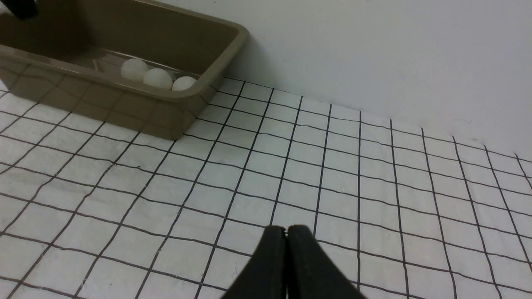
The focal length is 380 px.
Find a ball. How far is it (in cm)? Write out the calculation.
Position in the image: (134, 69)
Endpoints: (122, 66), (146, 72)
Apparent span = √((146 - 122)² + (72 - 66)²) = 25 px
True span ≈ 3.3 cm
Distance from the camera = focal length × true span / apparent span = 380 × 3.3 / 25 = 50.2 cm
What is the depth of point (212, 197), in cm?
42.0
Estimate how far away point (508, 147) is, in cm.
57.7
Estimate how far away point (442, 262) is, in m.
0.402
